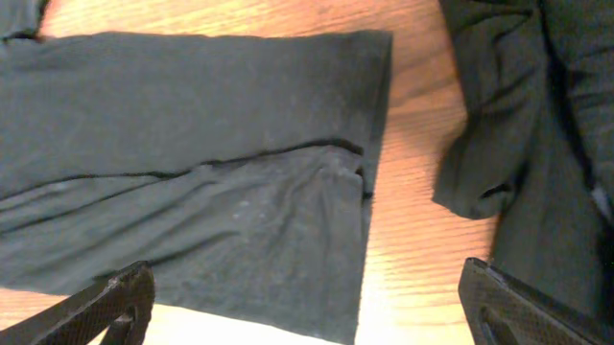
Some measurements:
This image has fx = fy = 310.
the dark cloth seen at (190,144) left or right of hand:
Left
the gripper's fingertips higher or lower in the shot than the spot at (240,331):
Higher
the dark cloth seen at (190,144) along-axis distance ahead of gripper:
19 centimetres
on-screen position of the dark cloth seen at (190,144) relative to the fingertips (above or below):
Above
